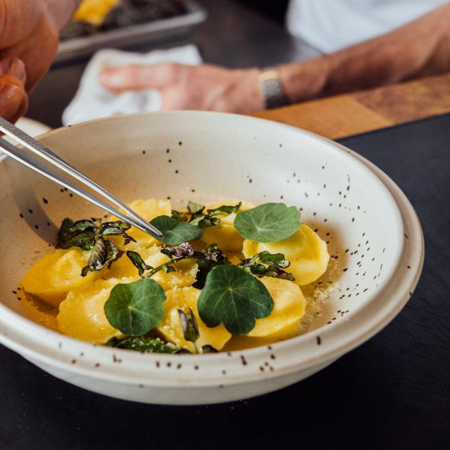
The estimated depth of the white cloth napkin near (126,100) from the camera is 0.917 meters.
